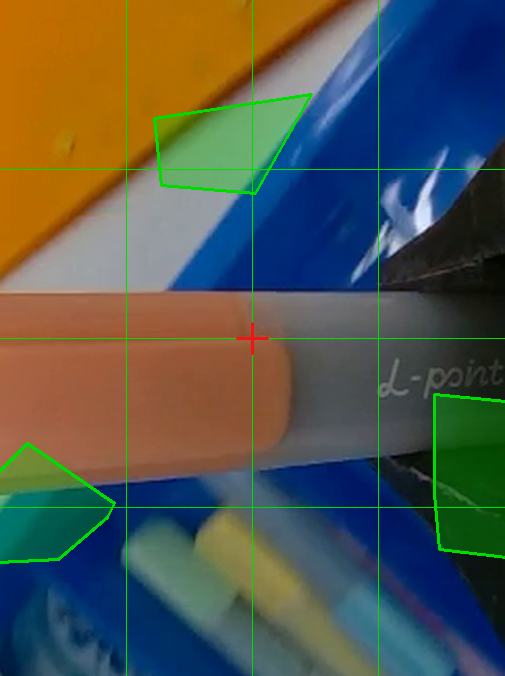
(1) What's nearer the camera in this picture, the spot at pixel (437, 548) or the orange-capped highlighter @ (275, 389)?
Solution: the orange-capped highlighter @ (275, 389)
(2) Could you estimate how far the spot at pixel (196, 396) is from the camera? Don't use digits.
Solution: four inches
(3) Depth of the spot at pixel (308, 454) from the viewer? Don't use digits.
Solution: four inches
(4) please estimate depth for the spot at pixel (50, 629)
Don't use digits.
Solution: eleven inches
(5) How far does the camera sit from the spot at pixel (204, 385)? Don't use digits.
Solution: four inches
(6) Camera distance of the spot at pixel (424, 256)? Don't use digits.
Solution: four inches
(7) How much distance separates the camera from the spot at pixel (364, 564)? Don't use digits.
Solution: eleven inches
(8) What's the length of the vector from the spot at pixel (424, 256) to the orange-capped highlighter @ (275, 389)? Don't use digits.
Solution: one inch
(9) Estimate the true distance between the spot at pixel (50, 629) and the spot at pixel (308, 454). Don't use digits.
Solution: eight inches
